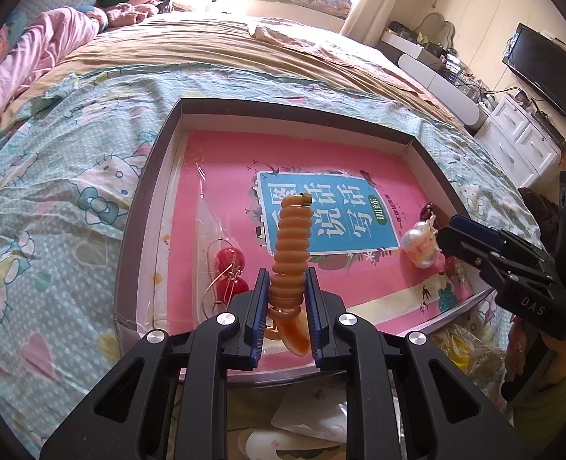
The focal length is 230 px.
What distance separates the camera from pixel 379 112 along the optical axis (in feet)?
1.18

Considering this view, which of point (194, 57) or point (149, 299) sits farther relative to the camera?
point (194, 57)

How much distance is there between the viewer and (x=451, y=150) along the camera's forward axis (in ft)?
1.25

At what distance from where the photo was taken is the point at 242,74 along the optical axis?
325 millimetres

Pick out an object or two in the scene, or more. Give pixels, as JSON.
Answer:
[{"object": "orange spiral hair tie", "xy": [291, 240]}]

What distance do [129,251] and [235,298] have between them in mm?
61

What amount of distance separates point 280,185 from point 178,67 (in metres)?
0.34

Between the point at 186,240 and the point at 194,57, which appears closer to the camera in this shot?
the point at 186,240

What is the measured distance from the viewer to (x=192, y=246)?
0.14 metres

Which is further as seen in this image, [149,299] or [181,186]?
[181,186]

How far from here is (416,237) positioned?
0.560 feet

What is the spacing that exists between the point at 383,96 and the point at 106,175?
58.0 cm

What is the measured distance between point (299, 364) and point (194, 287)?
0.08 meters

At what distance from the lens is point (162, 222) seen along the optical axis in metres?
0.14

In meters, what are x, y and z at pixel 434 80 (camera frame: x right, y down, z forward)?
(1.229, -1.197, 1.254)

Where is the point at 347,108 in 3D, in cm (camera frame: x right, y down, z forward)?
(10.8, -20.3, 33.4)

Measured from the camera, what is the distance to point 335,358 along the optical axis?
65 mm

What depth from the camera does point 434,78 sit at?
124.5cm
